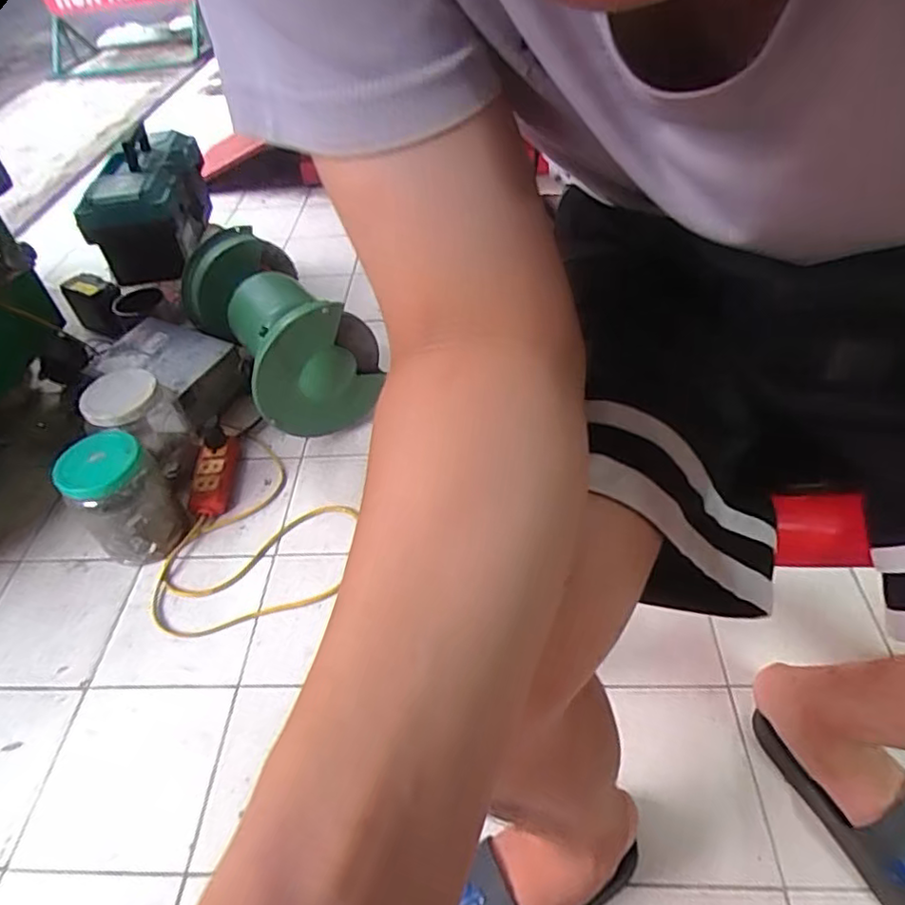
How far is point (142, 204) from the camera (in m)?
1.104
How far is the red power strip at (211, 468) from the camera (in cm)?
101.6
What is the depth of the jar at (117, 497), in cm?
90.2
